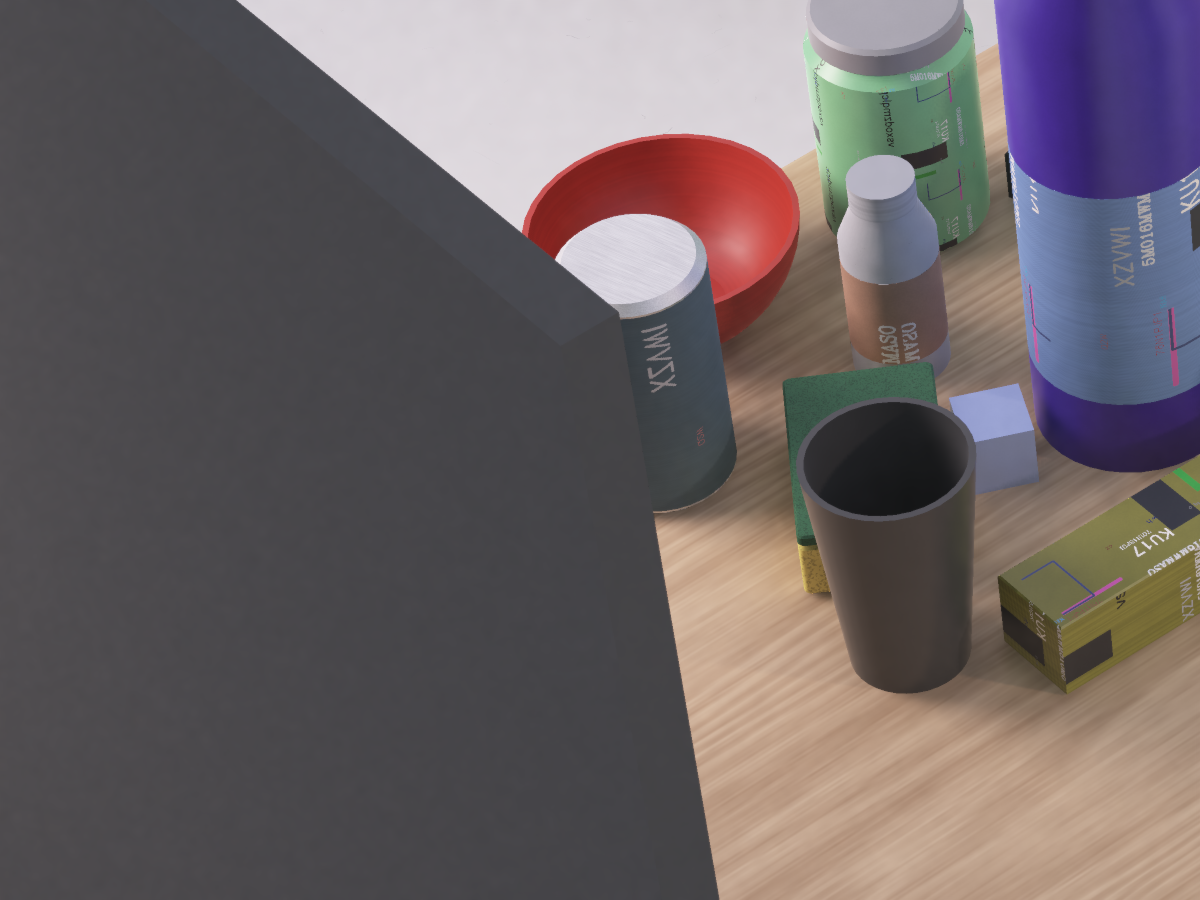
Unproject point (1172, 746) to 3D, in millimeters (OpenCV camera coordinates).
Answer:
(233, 121, 2059)

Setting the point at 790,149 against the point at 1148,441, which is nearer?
the point at 1148,441

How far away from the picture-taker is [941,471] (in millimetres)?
2080

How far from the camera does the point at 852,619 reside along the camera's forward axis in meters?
2.078

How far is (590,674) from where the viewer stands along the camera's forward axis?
150.0 centimetres

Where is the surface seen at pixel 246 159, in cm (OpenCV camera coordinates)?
(-10.7, -8.8, 152.7)

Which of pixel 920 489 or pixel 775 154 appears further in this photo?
pixel 775 154

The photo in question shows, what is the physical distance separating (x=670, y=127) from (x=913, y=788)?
1.373 meters

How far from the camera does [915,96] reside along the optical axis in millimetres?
2230

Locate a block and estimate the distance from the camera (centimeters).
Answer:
(999, 437), 216.2 centimeters

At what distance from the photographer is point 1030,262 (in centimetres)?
213.1

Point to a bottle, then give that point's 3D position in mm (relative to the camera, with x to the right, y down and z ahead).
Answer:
(891, 269), at (126, -78, 2190)

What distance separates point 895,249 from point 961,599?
0.187m

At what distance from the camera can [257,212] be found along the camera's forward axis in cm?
154.2

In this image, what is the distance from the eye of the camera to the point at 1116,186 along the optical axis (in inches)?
81.51

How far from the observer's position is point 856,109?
223.8 cm

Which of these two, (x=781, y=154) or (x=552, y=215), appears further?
(x=781, y=154)

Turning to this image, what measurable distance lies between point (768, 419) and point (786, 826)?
245 millimetres

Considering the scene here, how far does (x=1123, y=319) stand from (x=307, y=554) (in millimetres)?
560
